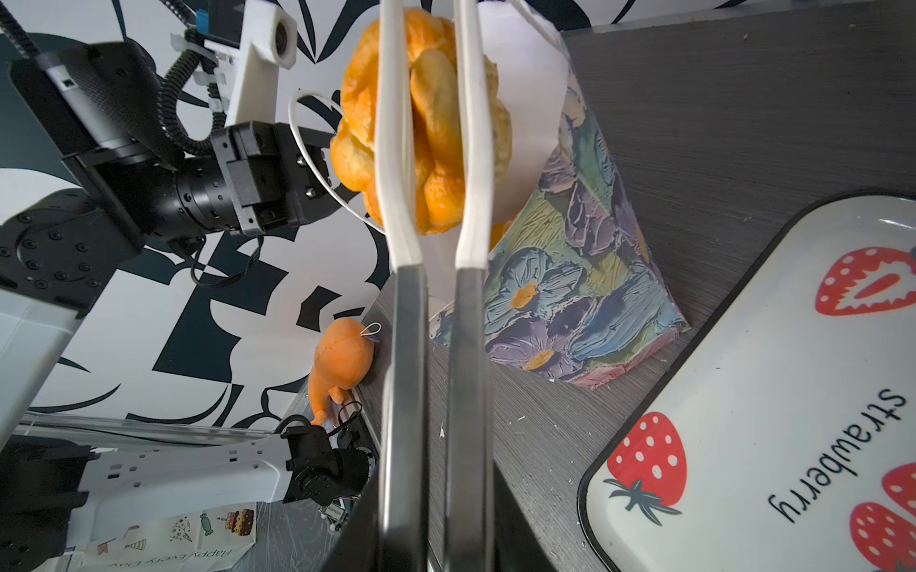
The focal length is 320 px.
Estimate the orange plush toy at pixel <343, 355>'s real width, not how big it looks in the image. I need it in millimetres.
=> 86 mm
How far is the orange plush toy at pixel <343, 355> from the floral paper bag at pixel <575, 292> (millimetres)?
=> 454 mm
